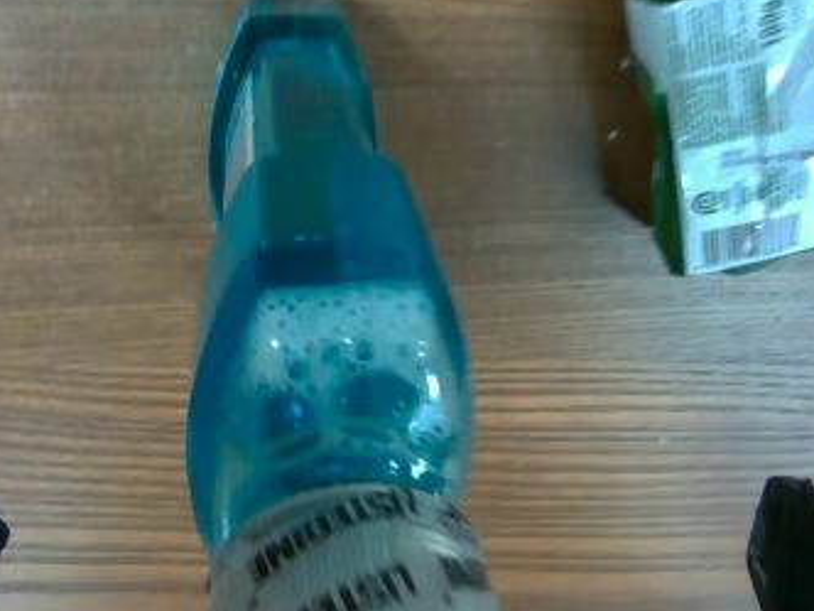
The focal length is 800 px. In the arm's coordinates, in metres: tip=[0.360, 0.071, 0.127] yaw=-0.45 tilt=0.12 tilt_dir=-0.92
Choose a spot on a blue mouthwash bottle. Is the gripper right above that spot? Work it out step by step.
Blue mouthwash bottle: at (332, 391)
Where the gripper would land: (315, 105)
Offset right in the image ≈ -0.004 m
Offset up in the image ≈ 0.017 m (measured parallel to the ground, though from here the point appears below the landing spot)
Image right, in the arm's axes = (cos(yaw), sin(yaw)) = (cos(-0.45), sin(-0.45)) = (0.900, -0.435)
Image up, in the arm's axes = (-sin(yaw), cos(yaw)) = (0.435, 0.900)
Move = offset right × image right + offset up × image up = -0.004 × (0.900, -0.435) + 0.017 × (0.435, 0.900) = (0.004, 0.017) m
New position = tip + move = (0.360, 0.071) + (0.004, 0.017) = (0.364, 0.088) m
Distance to move = √(0.004² + 0.017²) = 0.017 m
Lined up (within 0.02 m)? 0.017 < 0.02, so yes
